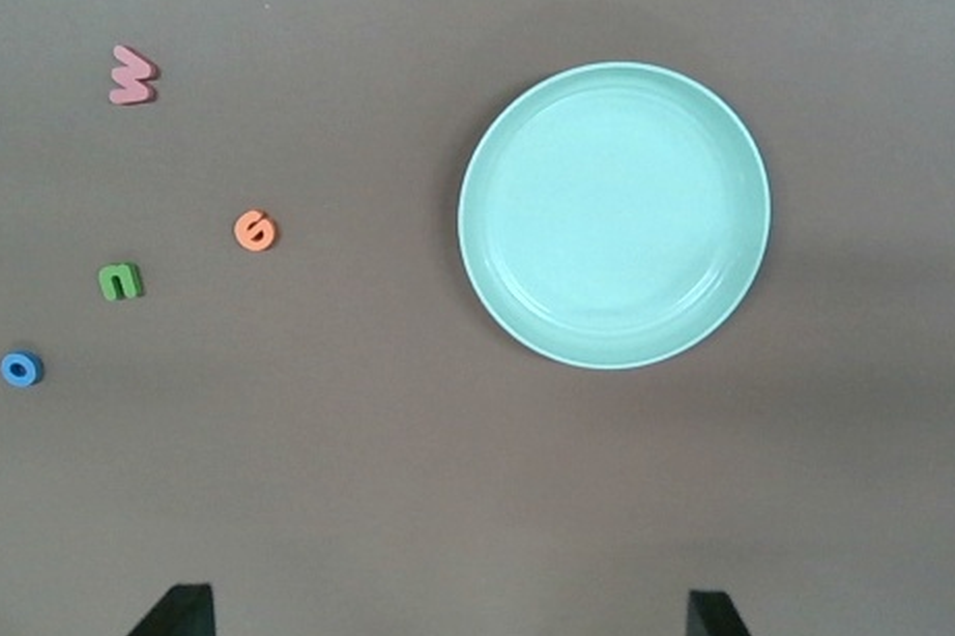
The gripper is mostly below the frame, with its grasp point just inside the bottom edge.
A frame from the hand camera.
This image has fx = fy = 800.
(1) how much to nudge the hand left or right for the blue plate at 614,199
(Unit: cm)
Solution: Seen from the wrist camera, the blue plate at 614,199 is offset from the fingertips by 8.2 cm to the right.
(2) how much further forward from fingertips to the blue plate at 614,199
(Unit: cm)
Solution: Measured along the approach axis, the fingertips are short of the blue plate at 614,199 by 37.7 cm.
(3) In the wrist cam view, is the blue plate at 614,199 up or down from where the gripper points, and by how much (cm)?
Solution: In the eye-in-hand camera, the up/down gap between the gripper's aim and the blue plate at 614,199 is 9.3 cm up.
